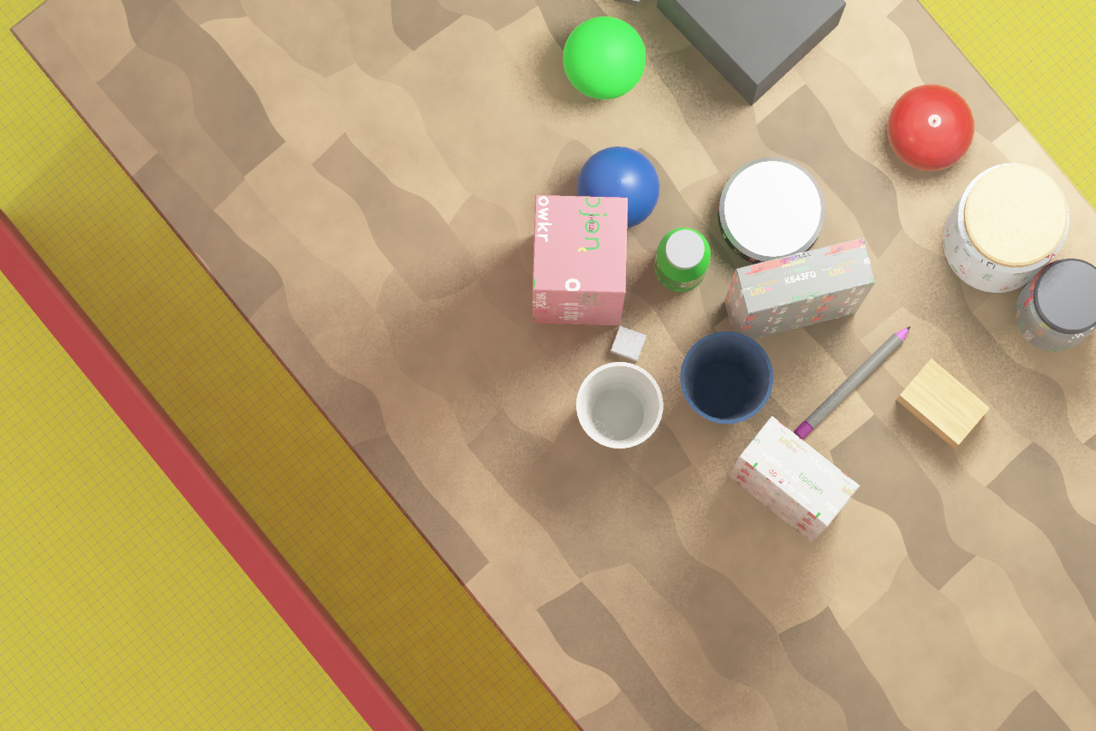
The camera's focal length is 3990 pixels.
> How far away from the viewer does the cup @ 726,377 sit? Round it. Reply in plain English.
It's about 3.2 m away.
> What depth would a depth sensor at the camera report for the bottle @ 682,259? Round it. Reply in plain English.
It's roughly 3.1 m from the lens.
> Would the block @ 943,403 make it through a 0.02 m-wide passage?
No
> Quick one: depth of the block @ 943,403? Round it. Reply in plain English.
Estimated at 3.2 m.
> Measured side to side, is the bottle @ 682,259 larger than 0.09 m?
No
